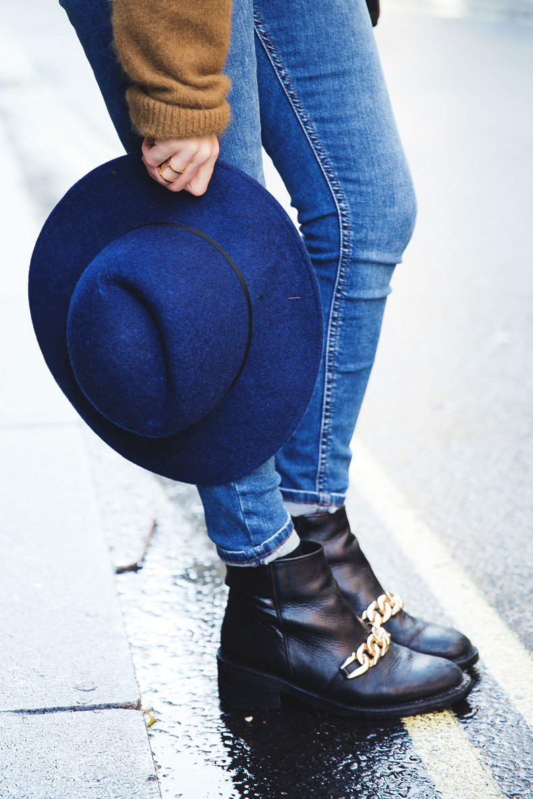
[request] How far back from the lens is the ribbed sweater cuff? (Unit: cm)
[reply] 124
[request] how far is it the ribbed sweater cuff at (173, 117) to the hat crown at (158, 328)
(Unit: cm)
[reply] 21
[request] Tell me which of the hat crown and the black leather ankle boot at (319, 647) is more distant from the lens.
[reply] black leather ankle boot
[request] Identify whichever of the navy blue felt hat and point (42, 650) lies farther from the camera.
[reply] point (42, 650)
